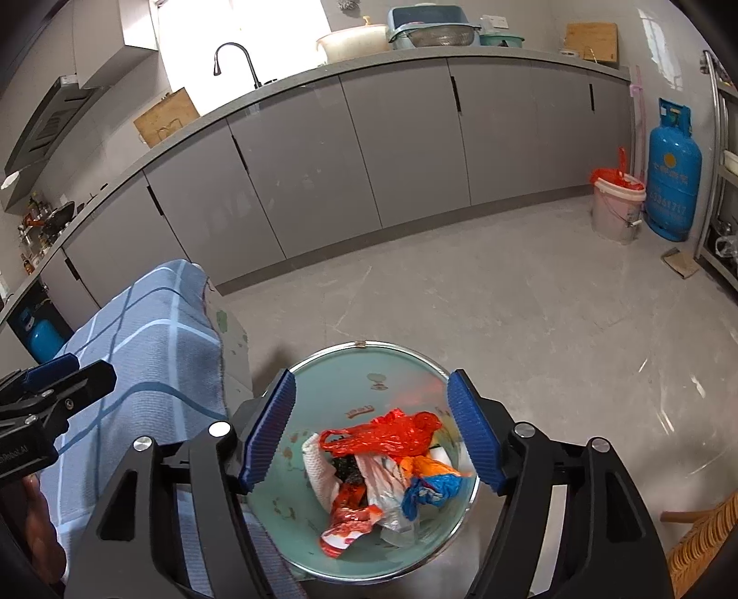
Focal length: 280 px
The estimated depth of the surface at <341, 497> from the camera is 27.8 cm.
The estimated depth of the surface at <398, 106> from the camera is 84.3 cm.
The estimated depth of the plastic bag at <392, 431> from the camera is 29.8 cm.
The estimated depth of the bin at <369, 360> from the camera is 28.0 cm.
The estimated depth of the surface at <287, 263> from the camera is 120.3 cm.
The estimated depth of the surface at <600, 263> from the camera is 79.4 cm.
